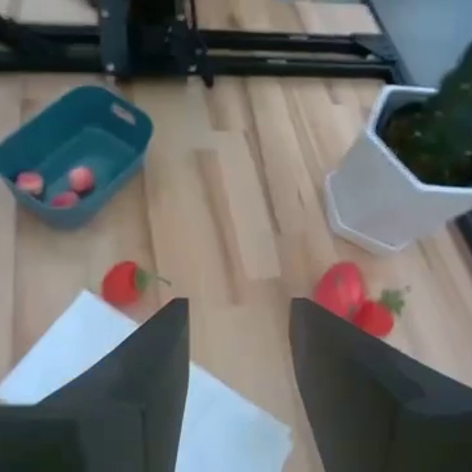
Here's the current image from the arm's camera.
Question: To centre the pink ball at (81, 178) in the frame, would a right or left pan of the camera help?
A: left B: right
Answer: A: left

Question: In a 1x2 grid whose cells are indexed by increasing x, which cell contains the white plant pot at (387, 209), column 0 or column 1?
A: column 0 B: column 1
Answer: B: column 1

